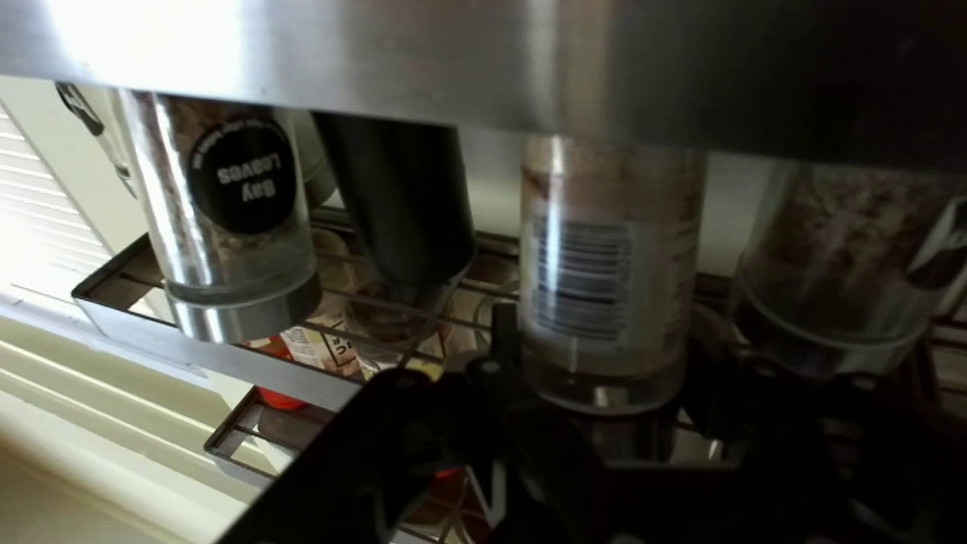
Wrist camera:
Locate the black cylindrical container at x=397, y=161 first; is the pale barcode label on its left or right side in the image?
right

With the gripper fingers opening to 0.01 meters, is the pale barcode label narrow enough to fit between them? (Y/N)
N

left or right: which way does the pale barcode label go to reach the silver-lidded jar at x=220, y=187?
left

On screen, is the pale barcode label positioned down or up compared with the silver-lidded jar?
down

